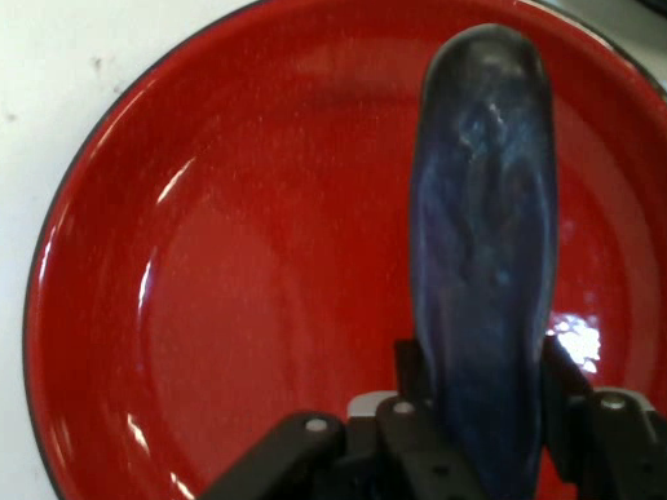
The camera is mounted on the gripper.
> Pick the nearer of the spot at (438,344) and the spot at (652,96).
The spot at (438,344)
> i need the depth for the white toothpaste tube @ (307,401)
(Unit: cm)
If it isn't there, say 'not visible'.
not visible
